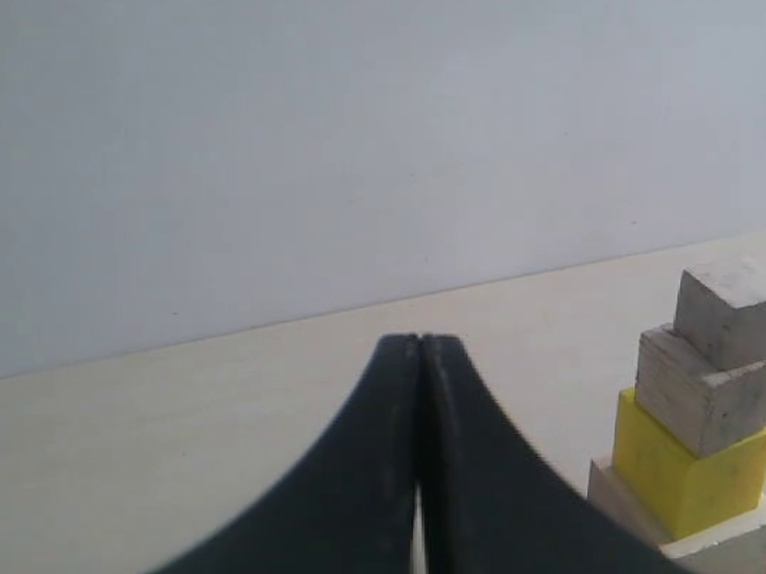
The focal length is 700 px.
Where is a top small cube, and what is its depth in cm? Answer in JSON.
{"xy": [733, 316], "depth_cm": 35.0}
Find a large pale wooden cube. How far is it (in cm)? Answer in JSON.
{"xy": [740, 544], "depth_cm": 41.1}
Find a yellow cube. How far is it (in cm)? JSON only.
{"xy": [693, 494], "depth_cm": 39.0}
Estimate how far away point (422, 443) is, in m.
0.099
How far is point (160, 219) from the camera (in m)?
0.638
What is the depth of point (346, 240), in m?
0.703
